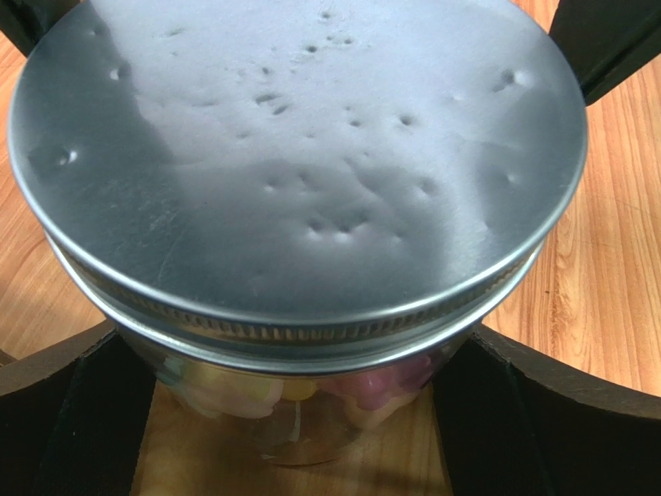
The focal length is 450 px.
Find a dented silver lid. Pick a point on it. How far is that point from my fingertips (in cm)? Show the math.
Where the fingertips would meet: pixel (294, 309), depth ≈ 14.9 cm
Dented silver lid: pixel (297, 160), depth ≈ 6.0 cm
Forward = object depth - fingertip depth = 6.0 - 14.9 = -8.9 cm
Right of the fingertips ≈ 0.1 cm
Down from the fingertips ≈ -3.1 cm
Distance = √(forward² + right² + down²) = √((-8.9)² + 0.1² + (-3.1)²) = 9.4 cm
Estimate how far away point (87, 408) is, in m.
0.092
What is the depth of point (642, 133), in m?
0.198
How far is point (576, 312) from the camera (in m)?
0.153
